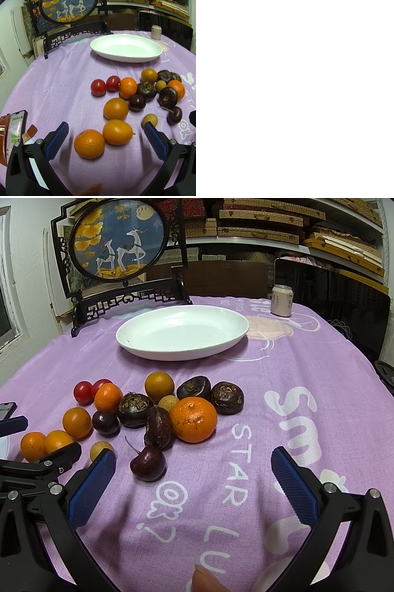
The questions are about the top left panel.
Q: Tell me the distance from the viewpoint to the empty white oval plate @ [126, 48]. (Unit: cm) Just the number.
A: 30
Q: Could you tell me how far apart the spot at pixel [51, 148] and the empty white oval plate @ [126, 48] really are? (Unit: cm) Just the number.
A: 36
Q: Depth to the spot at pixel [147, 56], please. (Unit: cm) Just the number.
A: 25
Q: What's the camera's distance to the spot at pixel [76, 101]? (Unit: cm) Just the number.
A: 18
